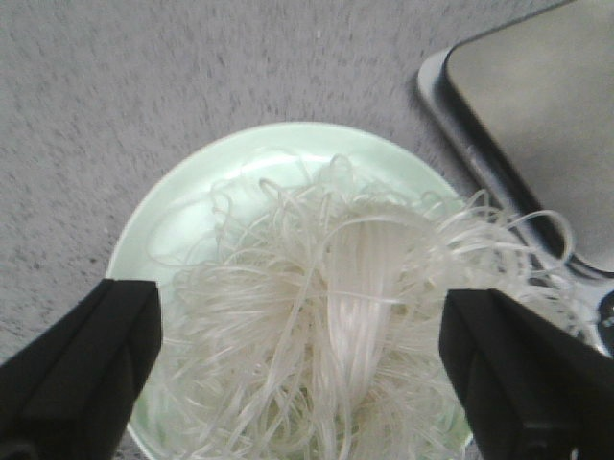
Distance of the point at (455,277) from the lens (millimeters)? 183 millimetres
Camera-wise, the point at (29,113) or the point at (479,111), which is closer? the point at (479,111)
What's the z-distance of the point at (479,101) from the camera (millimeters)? 236 millimetres
